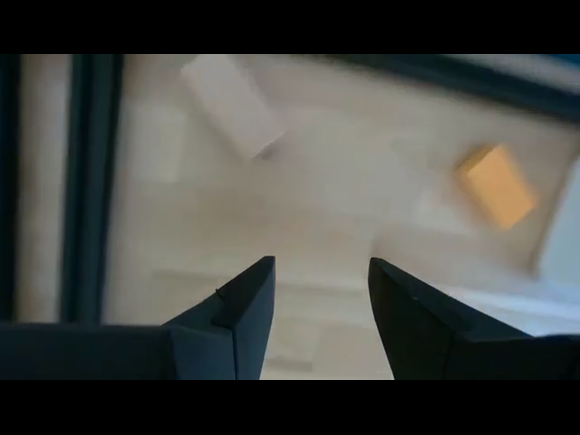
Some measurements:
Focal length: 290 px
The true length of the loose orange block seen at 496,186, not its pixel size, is 6.8 cm.
